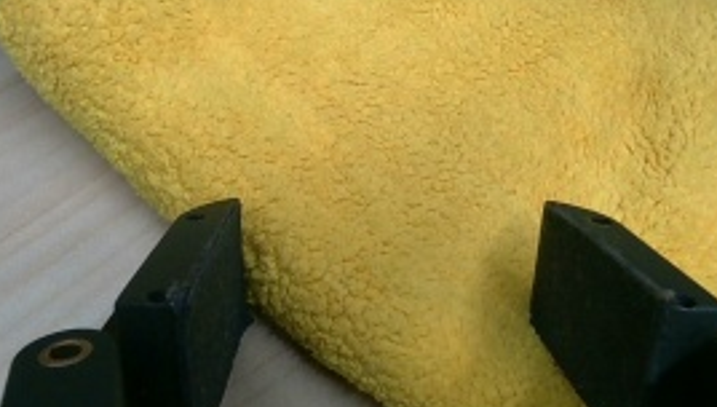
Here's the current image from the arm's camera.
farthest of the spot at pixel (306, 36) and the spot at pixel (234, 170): The spot at pixel (306, 36).
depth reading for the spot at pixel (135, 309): 0.062 m.
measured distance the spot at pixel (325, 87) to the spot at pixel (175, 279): 0.063 m.
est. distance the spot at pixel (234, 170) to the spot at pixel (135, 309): 0.040 m.
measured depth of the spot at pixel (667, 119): 0.118 m.
